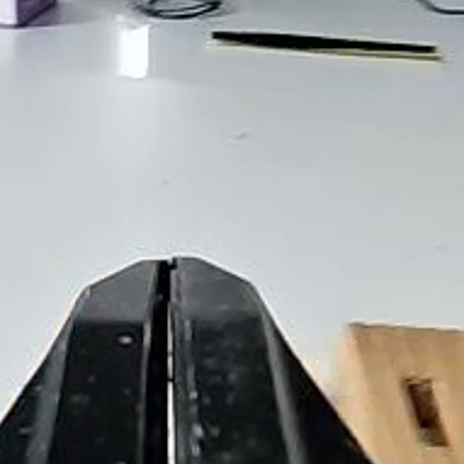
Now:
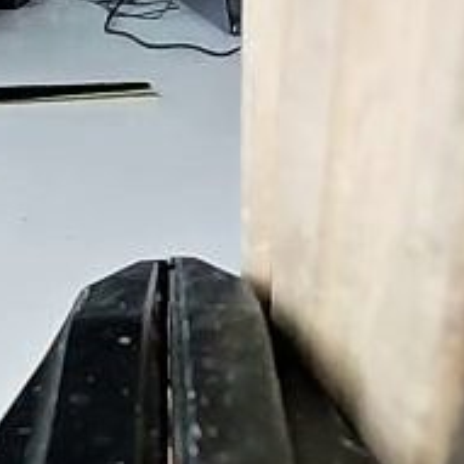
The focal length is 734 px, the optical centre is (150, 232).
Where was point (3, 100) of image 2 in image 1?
[289, 48]
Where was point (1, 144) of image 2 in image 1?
[284, 88]
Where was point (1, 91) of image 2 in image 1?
[287, 39]
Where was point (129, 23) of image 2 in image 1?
out of view
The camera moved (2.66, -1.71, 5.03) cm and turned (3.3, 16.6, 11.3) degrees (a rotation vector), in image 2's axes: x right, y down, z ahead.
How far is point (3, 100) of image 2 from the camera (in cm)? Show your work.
Match in image 1: (289, 48)
Lens distortion: small
With the camera's turn undone = (289, 48) rotated by (-3.3, -16.6, -11.3) degrees = (41, 91)
Parallax in x = 41 - 3 = 38 px
Pixels from centre = 41 - 150 = -109 px
Depth = (focal length * move right - pixels from centre * move ahead) / parallax = (734 * 2.66 - (-109) * 5.03) / 38 = (1952.44 - (-548.27)) / 38 = 2500.71 / 38 = 65.8 cm
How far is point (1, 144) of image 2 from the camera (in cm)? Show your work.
Match in image 1: (284, 88)
Lens distortion: small
With the camera's turn undone = (284, 88) rotated by (-3.3, -16.6, -11.3) degrees = (44, 130)
Parallax in x = 44 - 1 = 43 px
Pixels from centre = 44 - 150 = -106 px
Depth = (focal length * move right - pixels from centre * move ahead) / parallax = (734 * 2.66 - (-106) * 5.03) / 43 = (1952.44 - (-533.18)) / 43 = 2485.62 / 43 = 57.8 cm
